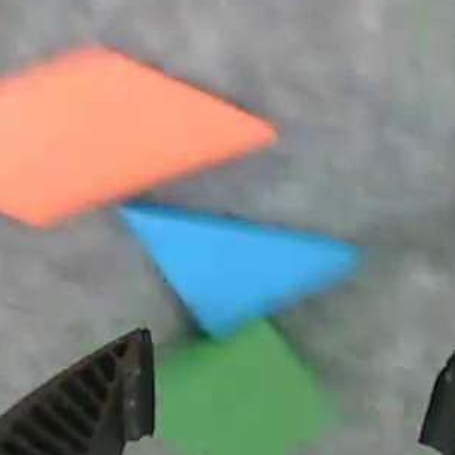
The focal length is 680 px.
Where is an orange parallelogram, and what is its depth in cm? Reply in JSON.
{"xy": [60, 134], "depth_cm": 12.8}
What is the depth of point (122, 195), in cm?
13.9
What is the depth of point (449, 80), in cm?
14.3
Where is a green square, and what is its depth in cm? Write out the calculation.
Position in the image: (242, 406)
Endpoints: (170, 446), (299, 360)
Size in pixels = √((299 − 170)² + (446 − 360)²) = 155 px
Actual size ≈ 3.5 cm
Distance = focal length × actual size / size in pixels = 680 × 3.5 / 155 = 15.4 cm
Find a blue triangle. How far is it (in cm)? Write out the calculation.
Position in the image: (242, 271)
Endpoints: (220, 336), (240, 219)
Size in pixels = √((240 − 220)² + (336 − 219)²) = 119 px
Actual size ≈ 2.6 cm
Distance = focal length × actual size / size in pixels = 680 × 2.6 / 119 = 14.9 cm
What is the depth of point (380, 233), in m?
0.154
